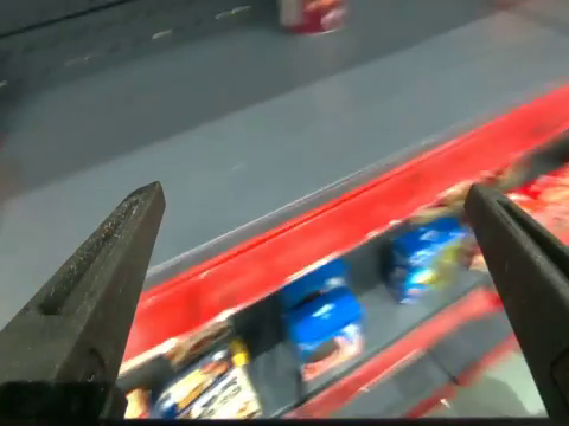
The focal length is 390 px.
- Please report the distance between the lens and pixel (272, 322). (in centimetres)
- Approximately 58.9cm.
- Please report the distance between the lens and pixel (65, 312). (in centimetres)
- Approximately 7.9cm.
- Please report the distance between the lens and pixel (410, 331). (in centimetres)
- Approximately 58.1cm.
